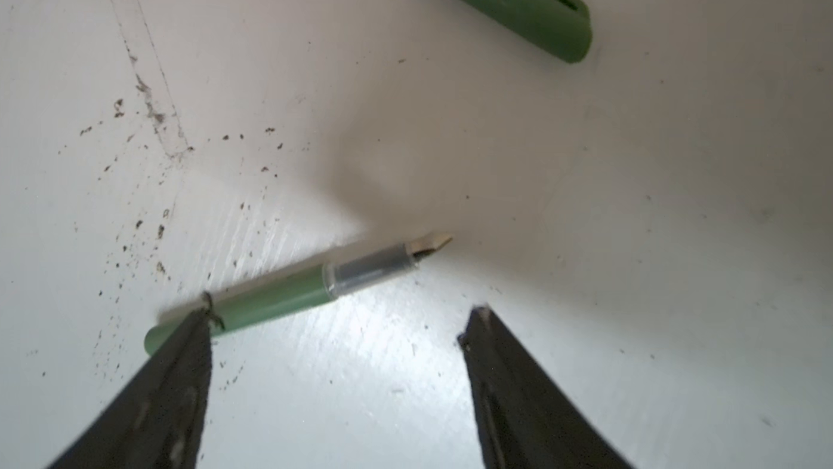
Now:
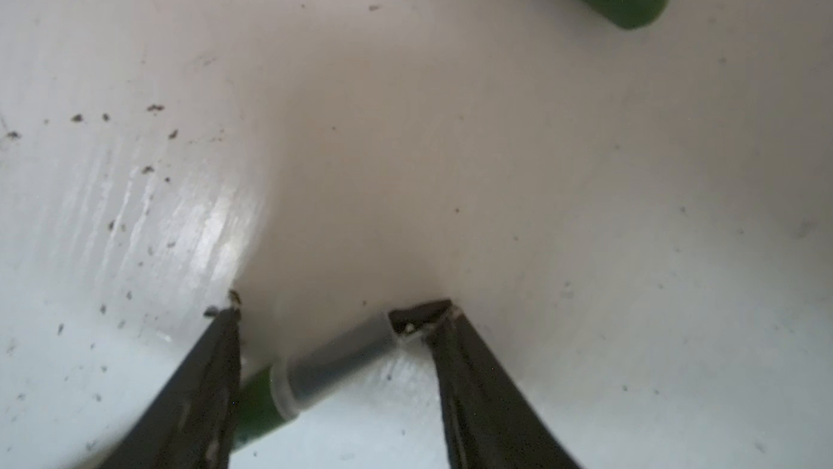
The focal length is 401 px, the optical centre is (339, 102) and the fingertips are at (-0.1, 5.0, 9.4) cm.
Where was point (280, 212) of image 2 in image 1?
[345, 198]
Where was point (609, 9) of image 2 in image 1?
[557, 51]
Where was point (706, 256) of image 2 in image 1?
[676, 237]
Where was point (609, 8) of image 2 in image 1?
[556, 50]
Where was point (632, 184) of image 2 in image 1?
[602, 177]
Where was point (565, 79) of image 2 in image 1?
[537, 100]
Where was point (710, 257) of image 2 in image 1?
[680, 238]
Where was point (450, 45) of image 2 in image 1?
[453, 81]
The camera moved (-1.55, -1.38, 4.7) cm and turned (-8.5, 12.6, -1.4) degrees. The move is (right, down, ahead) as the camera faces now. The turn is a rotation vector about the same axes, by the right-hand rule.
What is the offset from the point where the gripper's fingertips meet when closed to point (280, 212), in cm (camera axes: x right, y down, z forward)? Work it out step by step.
In image 1: (345, 198)
Lens distortion: small
With the camera's turn undone = (345, 198) rotated by (8.5, -12.6, 1.4) degrees = (255, 137)
Shift in y = 137 - 212 = -75 px
Pixels from centre = 137 - 102 = 35 px
Depth = (focal length * move down - pixels from centre * move ahead) / shift = (401 * (-1.38) - 35 * 4.7) / (-75) = (-553.38 - 164.5) / (-75) = -717.88 / (-75) = 9.6 cm
Right of the camera = (x - centre x) * depth / focal length = (280 - 339) * 9.6 / 401 = -1.4 cm
Down from the camera = (y - centre y) * depth / focal length = (212 - 102) * 9.6 / 401 = 2.6 cm
Offset = (right, down, depth) - fingertips = (-1.4, 2.6, 9.6) - (-0.1, 5.0, 9.4) = (-1.3, -2.4, 0.2) cm
Between the fingers? no
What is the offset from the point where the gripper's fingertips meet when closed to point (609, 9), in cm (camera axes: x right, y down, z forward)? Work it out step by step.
In image 1: (557, 51)
Lens distortion: small
With the camera's turn undone = (557, 51) rotated by (8.5, -12.6, 1.4) degrees = (459, 0)
Shift in x = 459 - 609 = -150 px
Pixels from centre = 459 - 339 = 120 px
Depth = (focal length * move right - pixels from centre * move ahead) / shift = (401 * (-1.55) - 120 * 4.7) / (-150) = (-621.55 - 564) / (-150) = -1185.55 / (-150) = 7.9 cm
Right of the camera = (x - centre x) * depth / focal length = (609 - 339) * 7.9 / 401 = 5.3 cm
Down from the camera = (y - centre y) * depth / focal length = (9 - 102) * 7.9 / 401 = -1.8 cm
Offset = (right, down, depth) - fingertips = (5.3, -1.8, 7.9) - (-0.1, 5.0, 9.4) = (5.4, -6.8, -1.5) cm
Between the fingers? no
